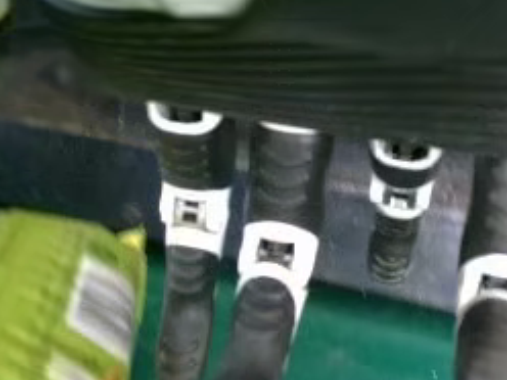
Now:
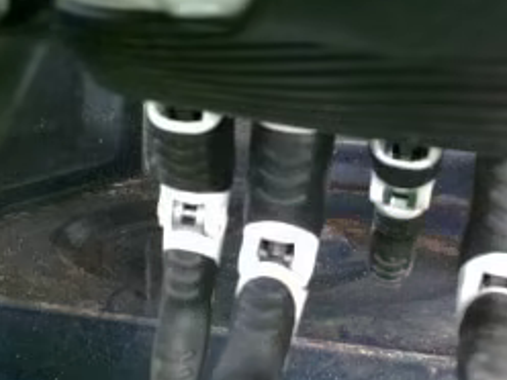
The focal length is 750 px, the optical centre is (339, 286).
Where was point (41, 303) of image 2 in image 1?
[29, 119]
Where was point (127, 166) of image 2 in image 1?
hidden
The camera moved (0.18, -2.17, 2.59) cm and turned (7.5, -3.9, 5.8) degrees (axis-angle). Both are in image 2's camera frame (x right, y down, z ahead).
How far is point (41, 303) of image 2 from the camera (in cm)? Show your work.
Same point in image 1: (29, 119)
Lens distortion: too large to triangulate
Estimated depth ≈ 24.3 cm
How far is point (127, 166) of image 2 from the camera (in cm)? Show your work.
Same point in image 1: hidden, so can't triangulate
Estimated depth ≈ 46.1 cm
